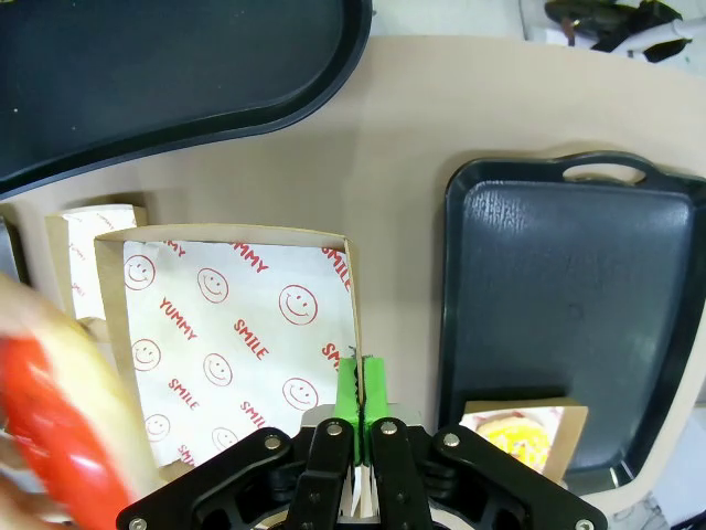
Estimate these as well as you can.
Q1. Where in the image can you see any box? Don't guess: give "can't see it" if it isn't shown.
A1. (233, 332)

